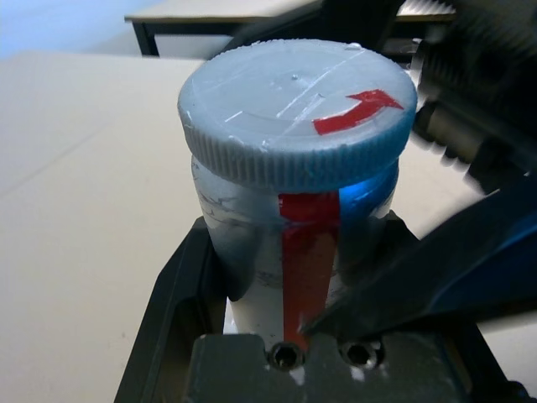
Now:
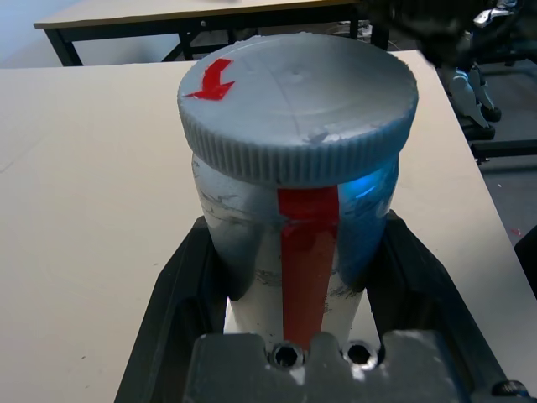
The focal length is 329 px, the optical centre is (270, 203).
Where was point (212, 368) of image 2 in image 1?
on the gripper
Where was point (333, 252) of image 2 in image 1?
on the gripper
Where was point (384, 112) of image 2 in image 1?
on the gripper
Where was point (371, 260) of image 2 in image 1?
on the gripper
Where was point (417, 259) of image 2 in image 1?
on the gripper
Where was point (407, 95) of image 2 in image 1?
on the gripper
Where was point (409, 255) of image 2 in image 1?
on the gripper
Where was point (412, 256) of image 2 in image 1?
on the gripper
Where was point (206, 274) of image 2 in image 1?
on the gripper
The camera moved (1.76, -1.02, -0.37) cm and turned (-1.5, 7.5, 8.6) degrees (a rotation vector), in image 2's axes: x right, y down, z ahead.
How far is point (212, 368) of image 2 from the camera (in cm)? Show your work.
In image 1: it moves with the camera, so can't triangulate
Depth by eye ≈ 6.7 cm
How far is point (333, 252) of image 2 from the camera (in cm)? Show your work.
In image 1: it moves with the camera, so can't triangulate
Depth by eye ≈ 8.8 cm
